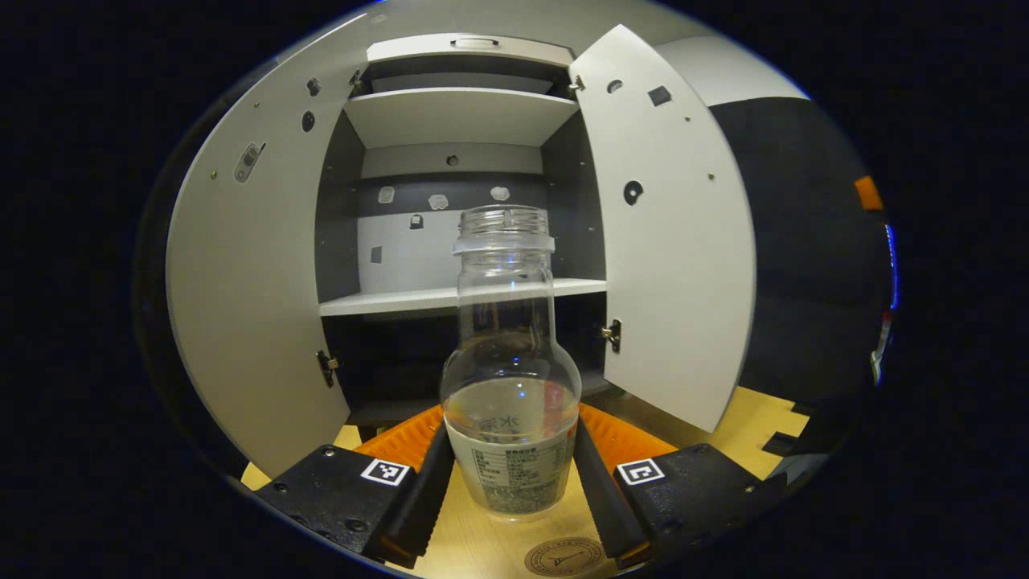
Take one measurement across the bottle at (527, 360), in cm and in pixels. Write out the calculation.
Actual size ≈ 5.5 cm
Edge pixels: (447, 360), (572, 360)
Apparent size = 572 - 447 = 125 px
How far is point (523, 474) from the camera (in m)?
0.09
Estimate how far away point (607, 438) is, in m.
0.10
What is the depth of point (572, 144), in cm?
46.6
